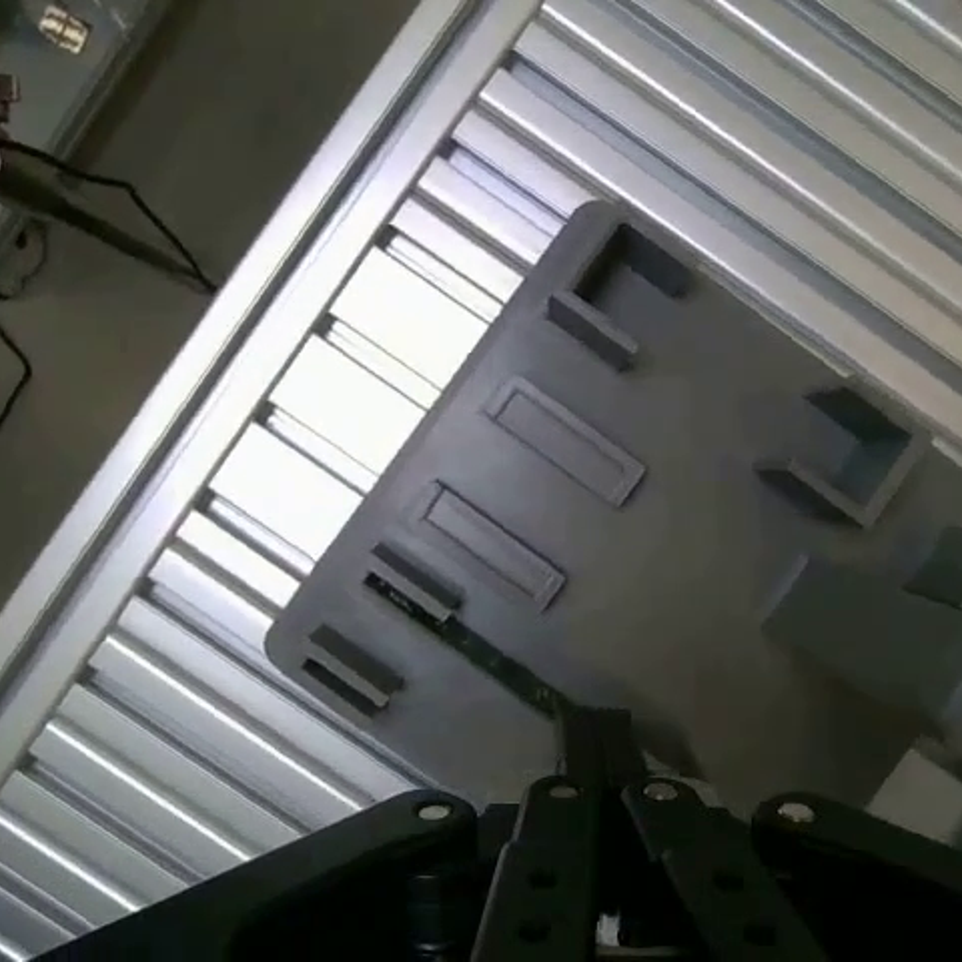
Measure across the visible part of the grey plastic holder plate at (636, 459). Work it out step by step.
Real size ≈ 21.6 cm
Edges: (426, 418), (897, 762)
Size in the image = √((897 - 426)² + (762 - 418)²) = 583 px
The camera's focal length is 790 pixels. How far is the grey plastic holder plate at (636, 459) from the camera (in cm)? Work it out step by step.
Distance = focal length · real size / size in the image = 790 · 21.6 / 583 = 29.3 cm
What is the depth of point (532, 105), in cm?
29.3
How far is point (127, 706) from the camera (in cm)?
29.9
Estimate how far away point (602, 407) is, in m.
0.284
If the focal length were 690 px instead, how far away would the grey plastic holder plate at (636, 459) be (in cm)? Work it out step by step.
Distance = focal length · real size / size in the image = 690 · 21.6 / 583 = 25.6 cm
